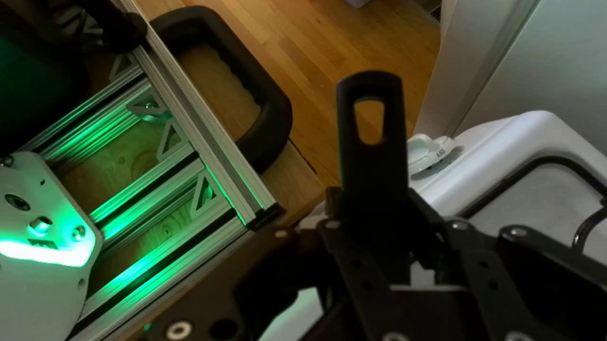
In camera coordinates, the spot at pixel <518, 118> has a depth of 32.5 centimeters.
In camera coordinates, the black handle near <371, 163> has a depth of 14.8 centimeters.
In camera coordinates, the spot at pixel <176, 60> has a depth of 41.2 centimeters.
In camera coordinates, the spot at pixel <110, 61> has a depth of 42.1 centimeters.
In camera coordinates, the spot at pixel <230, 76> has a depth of 41.8 centimeters.
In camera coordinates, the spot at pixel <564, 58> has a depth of 36.3 centimeters.
